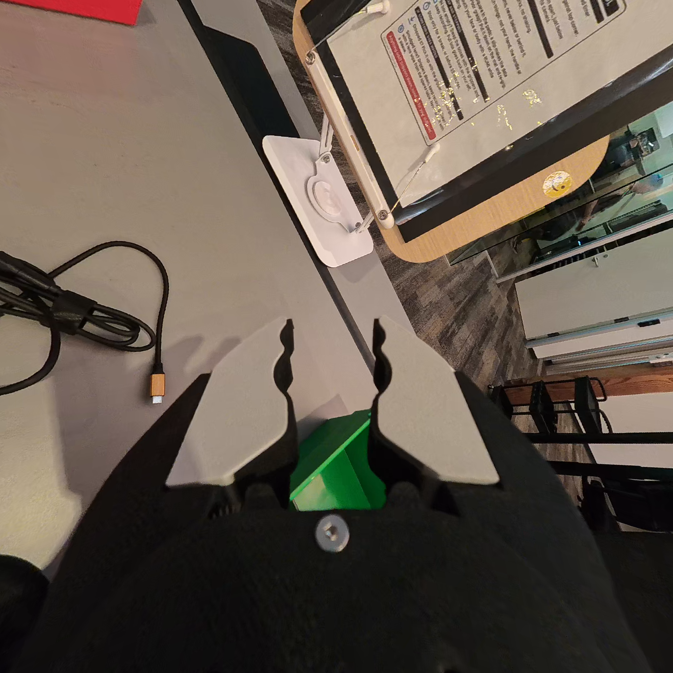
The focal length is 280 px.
> Report the depth value at the spot at pixel [354, 314]. Use mm.
481
> How much extra depth does the spot at pixel [466, 351] have over the spot at pixel [244, 424] in mm?
2377
> Guess how far the spot at pixel [640, 526] is from the lens. Use mm.
2043
> I'd like the distance from the camera to the spot at pixel [586, 586]. Use mm.
47
> Guess how far the spot at pixel [660, 517] is from the lens. Use mm.
1913
> What distance separates the spot at pixel [498, 9] from the camera in mm?
271
> How far off is the spot at pixel [244, 424] from the spot at pixel [354, 314] in mm?
414
> How far from the spot at pixel [466, 351] is the spot at pixel [660, 517] in mm?
1626
